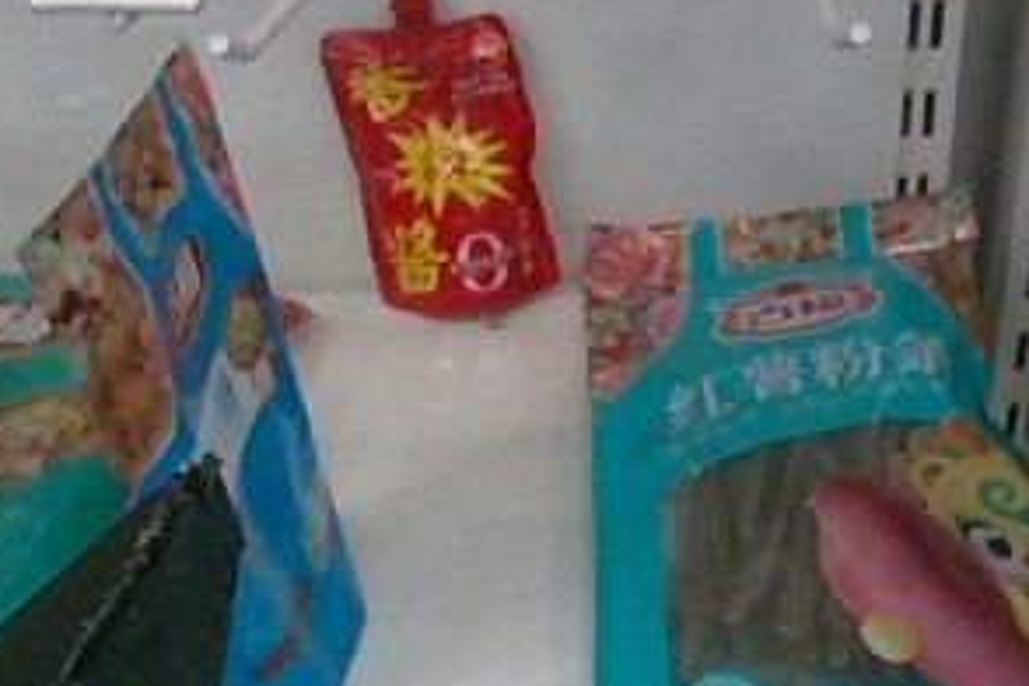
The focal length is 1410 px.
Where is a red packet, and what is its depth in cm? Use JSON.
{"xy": [432, 106], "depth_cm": 68.1}
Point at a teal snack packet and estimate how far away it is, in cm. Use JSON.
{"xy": [876, 677], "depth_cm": 45.8}
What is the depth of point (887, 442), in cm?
55.1
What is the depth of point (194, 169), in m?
0.456
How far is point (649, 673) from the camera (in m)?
0.493
